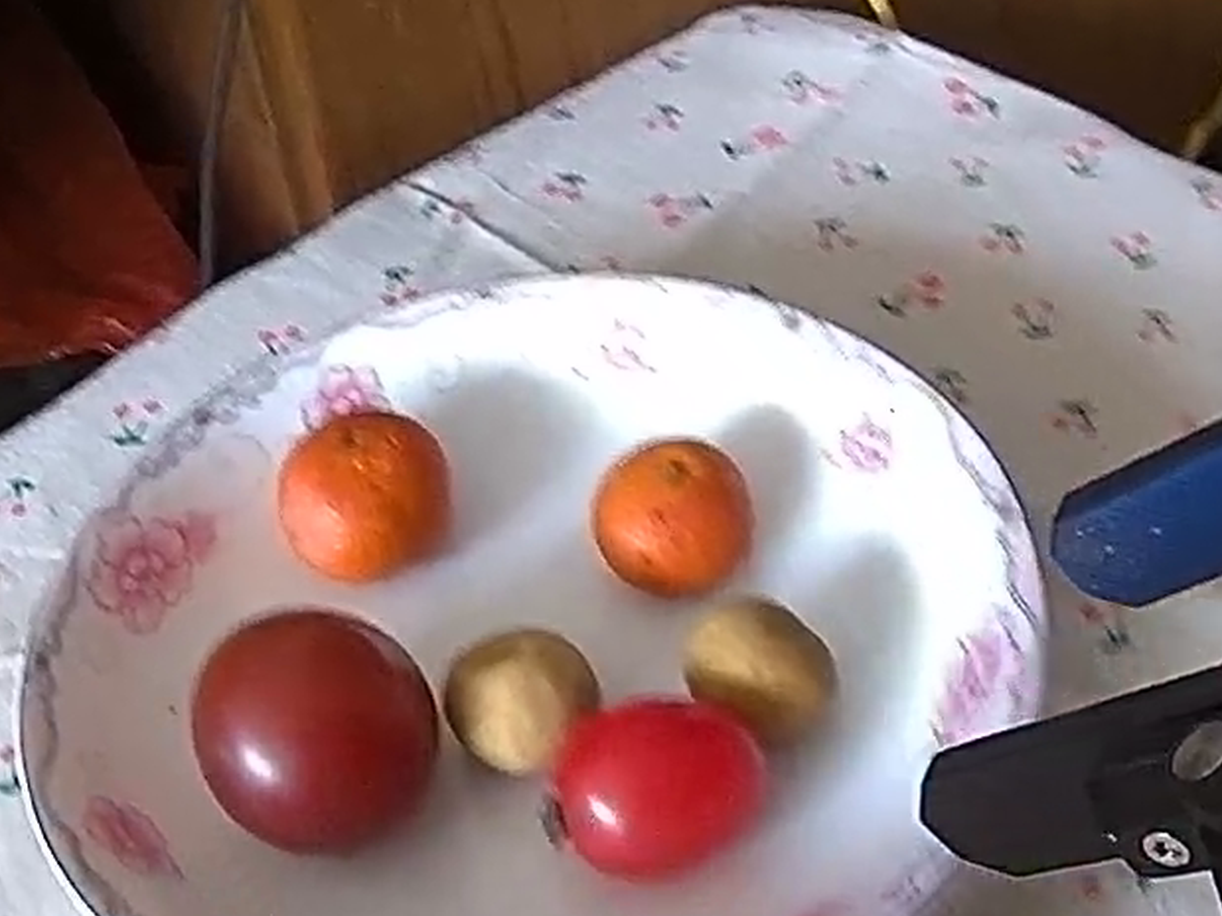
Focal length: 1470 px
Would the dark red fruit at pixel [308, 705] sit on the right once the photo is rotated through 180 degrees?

Yes

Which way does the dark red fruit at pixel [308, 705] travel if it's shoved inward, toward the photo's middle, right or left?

Right

